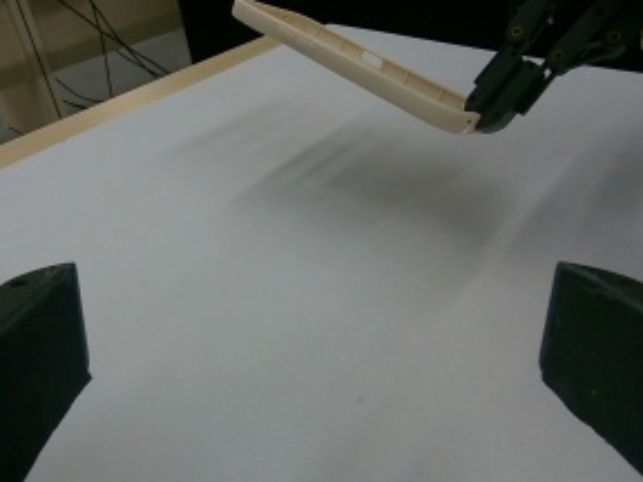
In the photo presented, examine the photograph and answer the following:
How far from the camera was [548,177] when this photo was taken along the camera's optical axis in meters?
0.361

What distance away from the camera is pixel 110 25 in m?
1.632

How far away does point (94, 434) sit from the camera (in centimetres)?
20.2

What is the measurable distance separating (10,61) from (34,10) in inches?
7.15

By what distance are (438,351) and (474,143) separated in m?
0.216

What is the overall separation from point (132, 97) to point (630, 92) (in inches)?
19.89

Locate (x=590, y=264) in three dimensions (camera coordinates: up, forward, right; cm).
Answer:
(-1.4, 29.1, 15.2)

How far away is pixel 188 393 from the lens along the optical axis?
21.9 cm

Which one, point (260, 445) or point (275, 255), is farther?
point (275, 255)

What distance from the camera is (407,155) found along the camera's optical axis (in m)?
0.389

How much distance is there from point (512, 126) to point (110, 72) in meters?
1.999

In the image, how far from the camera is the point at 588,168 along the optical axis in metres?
0.371

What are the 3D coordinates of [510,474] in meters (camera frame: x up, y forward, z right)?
(-0.091, 0.195, 0.073)

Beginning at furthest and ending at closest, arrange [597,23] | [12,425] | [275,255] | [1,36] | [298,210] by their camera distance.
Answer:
[1,36] → [298,210] → [275,255] → [597,23] → [12,425]

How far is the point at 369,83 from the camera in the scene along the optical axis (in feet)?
0.897

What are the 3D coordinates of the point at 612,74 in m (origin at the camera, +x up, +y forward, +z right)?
(0.162, 0.501, 0.282)

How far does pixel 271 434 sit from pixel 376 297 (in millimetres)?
97

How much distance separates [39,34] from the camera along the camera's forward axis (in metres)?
1.481

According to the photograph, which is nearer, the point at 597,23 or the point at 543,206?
the point at 597,23

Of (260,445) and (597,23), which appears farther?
(597,23)

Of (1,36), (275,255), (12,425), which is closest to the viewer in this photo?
(12,425)

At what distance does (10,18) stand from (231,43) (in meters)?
0.694

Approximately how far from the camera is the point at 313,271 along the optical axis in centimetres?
28.6
